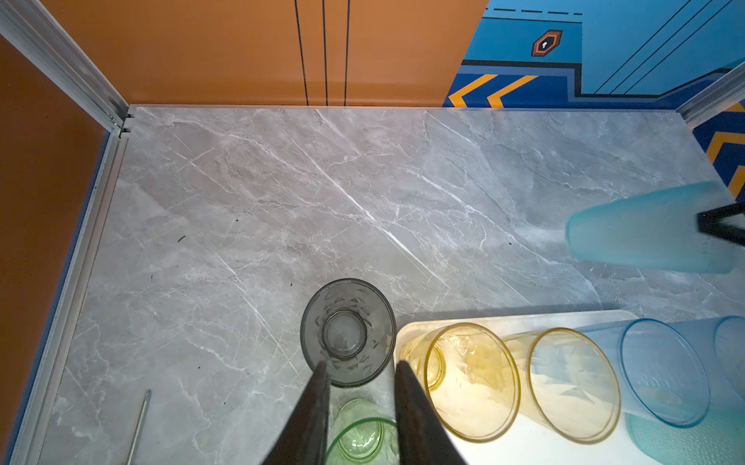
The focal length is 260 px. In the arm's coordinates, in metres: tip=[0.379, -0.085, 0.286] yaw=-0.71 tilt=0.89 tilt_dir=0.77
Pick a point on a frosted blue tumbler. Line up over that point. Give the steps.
Frosted blue tumbler: at (666, 380)
Where the gripper would land: (344, 363)
Offset right in the image ~ 0.318 m
Offset up in the image ~ -0.020 m
Image right, in the arm's axes = (cos(yaw), sin(yaw)) = (cos(-0.71), sin(-0.71)) = (0.758, -0.652)
Image up, in the arm's axes = (-sin(yaw), cos(yaw)) = (0.652, 0.758)
Move = offset right * image right + offset up * image up = 0.318 * (0.758, -0.652) + (-0.020) * (0.652, 0.758) = (0.228, -0.222) m
Target = tip + move = (0.379, -0.085) + (0.228, -0.222) = (0.607, -0.307) m
Length of the move = sqrt(0.228**2 + (-0.222)**2) = 0.318 m
Already lined up (within 0.02 m)? 0.318 >= 0.02, so no
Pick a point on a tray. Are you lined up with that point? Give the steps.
Tray: at (529, 444)
Where the gripper would land: (344, 363)
Offset right in the image ~ 0.239 m
Offset up in the image ~ -0.094 m
Image right, in the arm's axes = (cos(yaw), sin(yaw)) = (cos(-0.71), sin(-0.71)) = (0.758, -0.652)
Image up, in the arm's axes = (-sin(yaw), cos(yaw)) = (0.652, 0.758)
Move = offset right * image right + offset up * image up = 0.239 * (0.758, -0.652) + (-0.094) * (0.652, 0.758) = (0.120, -0.227) m
Target = tip + move = (0.379, -0.085) + (0.120, -0.227) = (0.499, -0.312) m
Length of the move = sqrt(0.120**2 + (-0.227)**2) = 0.257 m
Lined up (within 0.02 m)? 0.257 >= 0.02, so no
